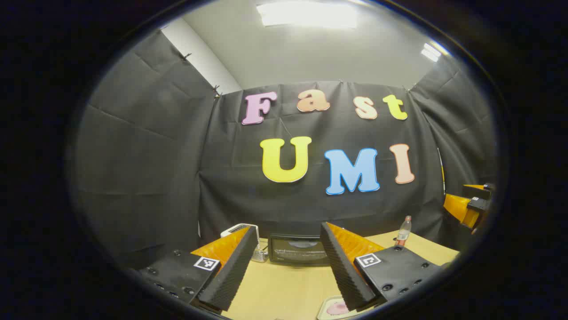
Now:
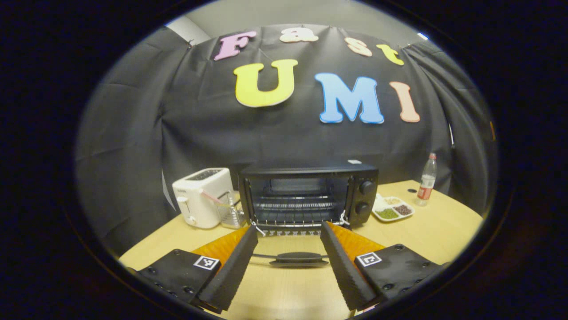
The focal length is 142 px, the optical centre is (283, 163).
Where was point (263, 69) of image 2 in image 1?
[284, 145]
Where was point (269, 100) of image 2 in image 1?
[288, 178]
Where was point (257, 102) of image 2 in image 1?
[279, 178]
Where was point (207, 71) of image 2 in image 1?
[236, 136]
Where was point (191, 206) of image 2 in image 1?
hidden
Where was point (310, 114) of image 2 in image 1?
[319, 187]
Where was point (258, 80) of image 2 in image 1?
[279, 157]
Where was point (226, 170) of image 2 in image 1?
[255, 226]
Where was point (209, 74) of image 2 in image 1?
[239, 140]
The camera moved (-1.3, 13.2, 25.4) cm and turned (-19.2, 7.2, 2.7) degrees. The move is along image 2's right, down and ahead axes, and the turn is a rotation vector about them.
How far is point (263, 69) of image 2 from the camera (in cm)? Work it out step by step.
Same point in image 1: (284, 145)
Lens distortion: too large to triangulate
Depth by eye ≈ 59.0 cm
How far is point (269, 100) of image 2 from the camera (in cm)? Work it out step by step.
Same point in image 1: (288, 178)
Lens distortion: too large to triangulate
Depth by eye ≈ 60.1 cm
